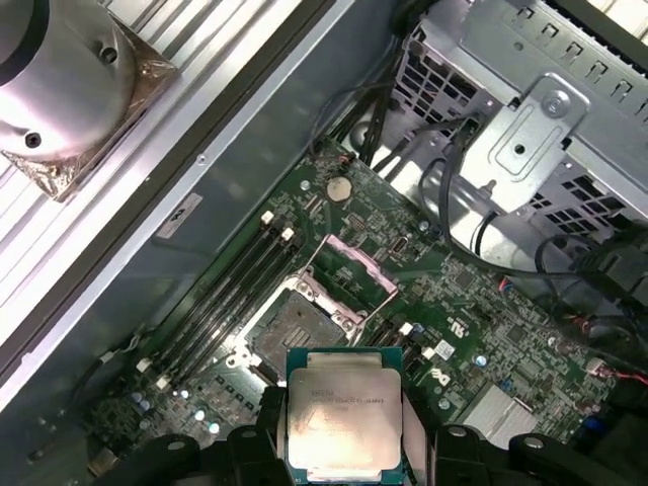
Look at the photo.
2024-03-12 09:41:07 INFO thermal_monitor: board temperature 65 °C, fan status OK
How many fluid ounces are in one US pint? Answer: 16 fluid ounces
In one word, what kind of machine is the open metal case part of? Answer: Computer
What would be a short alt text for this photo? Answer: Gripper holding a processor above a motherboard
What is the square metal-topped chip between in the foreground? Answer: The black gripper's jaws
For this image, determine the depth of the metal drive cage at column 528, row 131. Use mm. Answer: 243 millimetres.
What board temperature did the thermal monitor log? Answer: 65 °C
